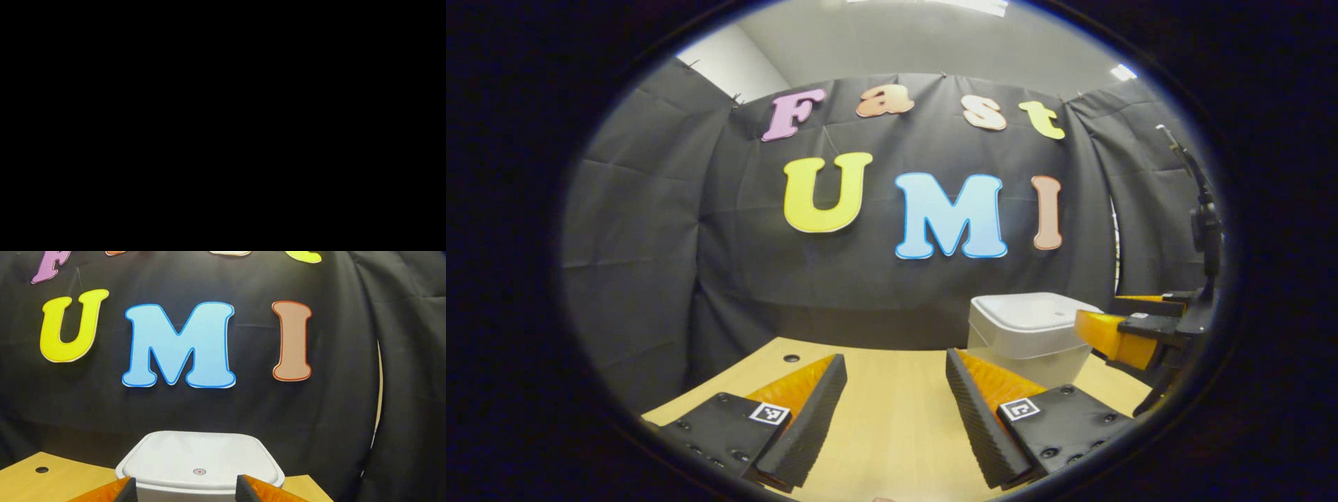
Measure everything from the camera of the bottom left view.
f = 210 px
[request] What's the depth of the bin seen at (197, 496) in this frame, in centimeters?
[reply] About 17.7 centimeters.
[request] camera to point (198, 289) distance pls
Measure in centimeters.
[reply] About 62.8 centimeters.
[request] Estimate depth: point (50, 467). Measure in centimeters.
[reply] About 47.9 centimeters.
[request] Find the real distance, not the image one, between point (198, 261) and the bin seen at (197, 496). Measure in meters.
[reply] About 0.768 meters.
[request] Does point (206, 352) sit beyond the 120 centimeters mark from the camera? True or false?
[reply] False.
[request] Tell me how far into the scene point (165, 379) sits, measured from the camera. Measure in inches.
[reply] About 23.7 inches.
